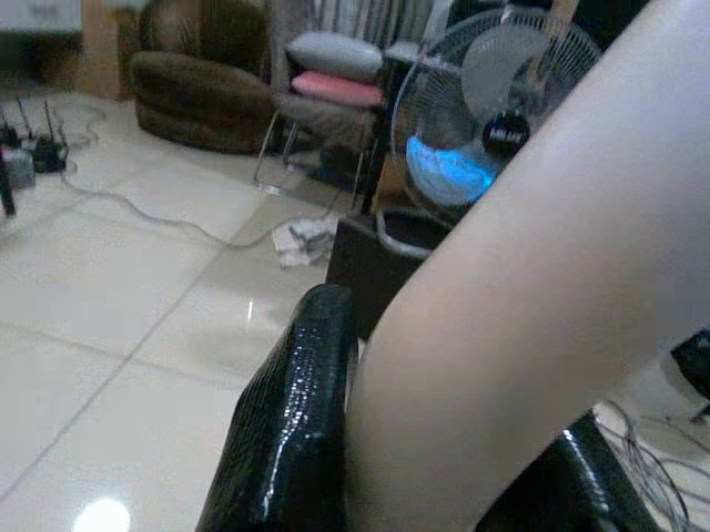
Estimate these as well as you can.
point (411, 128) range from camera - 88.9 centimetres
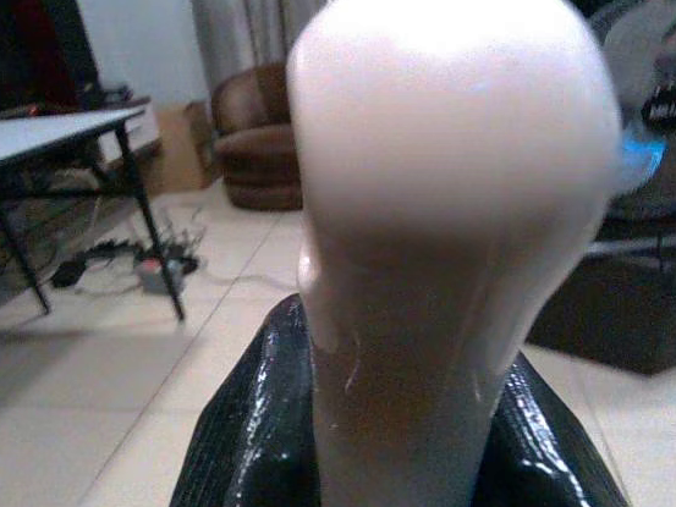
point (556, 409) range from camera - 7.1 centimetres
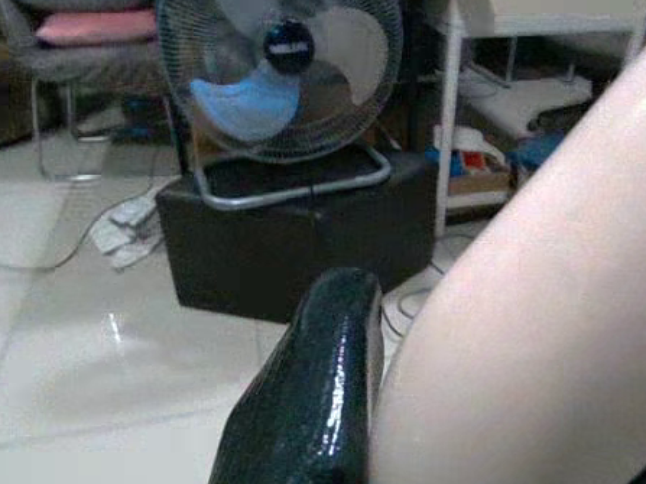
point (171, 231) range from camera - 117.4 centimetres
